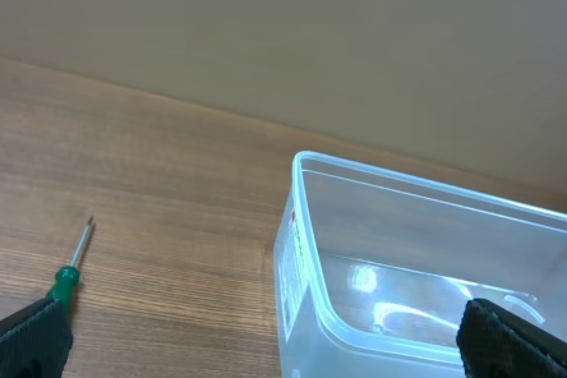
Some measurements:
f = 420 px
> Does the end effector need a leftward or rightward shift to align with the container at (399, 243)?
right
> Does the screwdriver appear on the right-hand side relative to the gripper?
no
> how much further does the gripper need to advance to be level with the container
Answer in millimetres.
245 mm
> Would moving the gripper 69 mm in its pointing direction leave it still before the screwdriver?
yes
